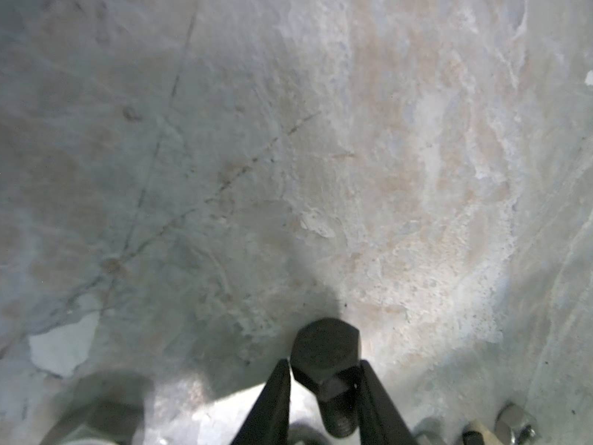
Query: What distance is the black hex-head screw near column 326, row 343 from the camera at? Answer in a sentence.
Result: I'd estimate 0.089 meters.
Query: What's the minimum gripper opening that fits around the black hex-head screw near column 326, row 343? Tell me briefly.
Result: Maybe 0.022 meters.
